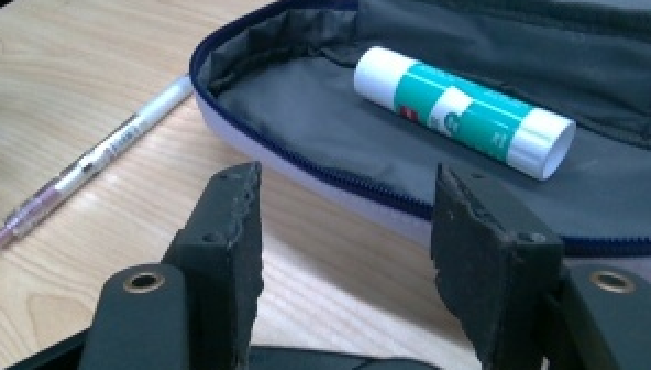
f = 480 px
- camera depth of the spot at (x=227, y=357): 7.5 cm
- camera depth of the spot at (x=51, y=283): 20.4 cm
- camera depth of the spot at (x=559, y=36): 20.0 cm
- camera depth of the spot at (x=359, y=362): 14.5 cm
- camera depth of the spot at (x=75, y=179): 24.0 cm
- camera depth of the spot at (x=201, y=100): 20.1 cm
